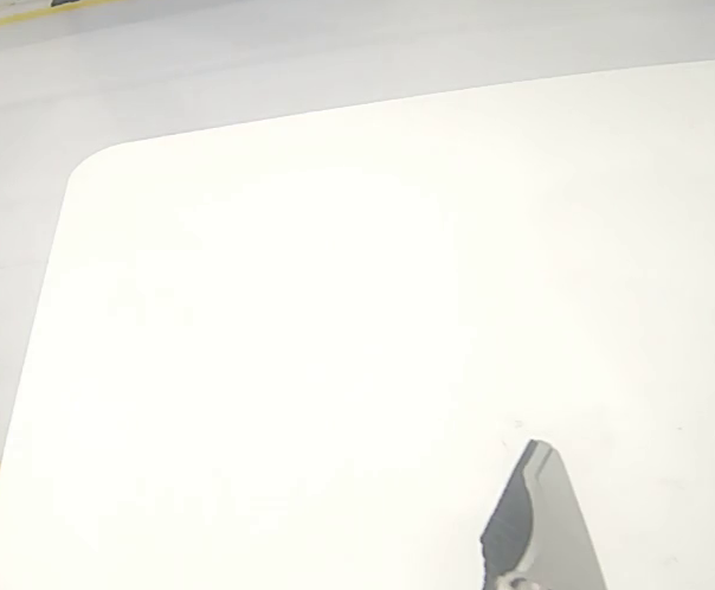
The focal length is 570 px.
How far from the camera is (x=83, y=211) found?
47.7 cm

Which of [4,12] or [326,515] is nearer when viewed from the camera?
[326,515]

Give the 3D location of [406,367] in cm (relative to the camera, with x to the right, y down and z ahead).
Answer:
(3.0, 4.4, 35.6)

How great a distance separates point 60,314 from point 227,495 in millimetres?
203

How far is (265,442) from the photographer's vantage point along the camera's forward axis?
0.32 metres

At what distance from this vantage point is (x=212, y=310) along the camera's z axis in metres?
0.39

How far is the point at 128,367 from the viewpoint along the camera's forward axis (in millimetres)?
354

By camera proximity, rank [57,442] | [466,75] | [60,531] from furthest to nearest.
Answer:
[466,75] > [57,442] > [60,531]

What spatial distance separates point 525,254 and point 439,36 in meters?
1.95

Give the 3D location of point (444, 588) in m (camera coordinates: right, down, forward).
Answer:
(0.044, 0.137, 0.261)

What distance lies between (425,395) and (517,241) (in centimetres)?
14.9

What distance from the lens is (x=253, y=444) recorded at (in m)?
0.32

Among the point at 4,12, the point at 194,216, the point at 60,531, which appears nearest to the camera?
the point at 60,531

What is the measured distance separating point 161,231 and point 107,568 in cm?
27.7

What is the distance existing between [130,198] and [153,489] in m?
0.29

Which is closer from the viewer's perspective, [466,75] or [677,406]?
[677,406]

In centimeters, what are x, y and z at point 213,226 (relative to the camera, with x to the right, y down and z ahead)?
(-11.2, -5.5, 45.7)

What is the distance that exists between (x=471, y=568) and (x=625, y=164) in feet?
1.15

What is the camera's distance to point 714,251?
430 millimetres

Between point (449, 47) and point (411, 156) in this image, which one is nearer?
point (411, 156)

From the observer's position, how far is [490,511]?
0.949ft

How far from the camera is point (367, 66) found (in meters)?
2.08

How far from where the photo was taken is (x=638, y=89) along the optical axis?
57.8 centimetres
